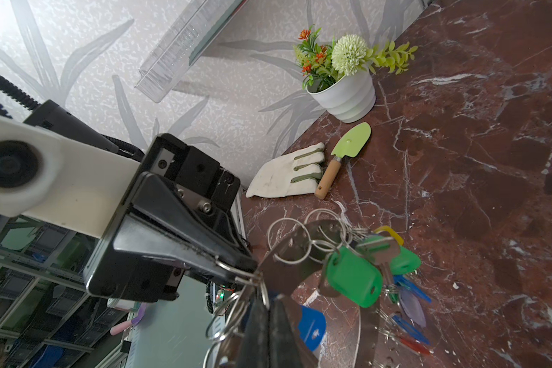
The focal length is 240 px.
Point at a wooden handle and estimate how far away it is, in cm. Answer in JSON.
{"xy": [334, 167], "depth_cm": 49.2}
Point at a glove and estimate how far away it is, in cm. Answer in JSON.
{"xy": [289, 175], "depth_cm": 59.6}
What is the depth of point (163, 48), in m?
0.551
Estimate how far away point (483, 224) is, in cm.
28.8
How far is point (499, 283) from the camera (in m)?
0.252
